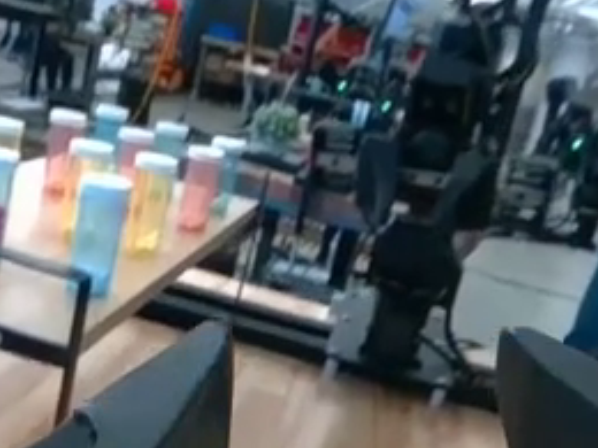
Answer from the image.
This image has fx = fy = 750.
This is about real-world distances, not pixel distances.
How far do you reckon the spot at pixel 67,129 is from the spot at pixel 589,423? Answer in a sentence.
The Euclidean distance from the spot at pixel 67,129 to the spot at pixel 589,423 measures 526 millimetres.
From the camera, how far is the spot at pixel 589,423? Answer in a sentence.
The camera sees the spot at pixel 589,423 at a depth of 78 millimetres.
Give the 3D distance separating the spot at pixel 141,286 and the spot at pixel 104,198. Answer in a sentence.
From the spot at pixel 141,286 to the spot at pixel 104,198 it is 66 millimetres.
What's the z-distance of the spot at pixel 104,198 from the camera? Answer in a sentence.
The camera sees the spot at pixel 104,198 at a depth of 370 millimetres.
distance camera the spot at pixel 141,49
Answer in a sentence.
The depth at the spot at pixel 141,49 is 4322 millimetres.
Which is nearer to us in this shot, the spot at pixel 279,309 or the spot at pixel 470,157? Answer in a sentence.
Checking the spot at pixel 279,309 against the spot at pixel 470,157, the one with less depth is the spot at pixel 470,157.
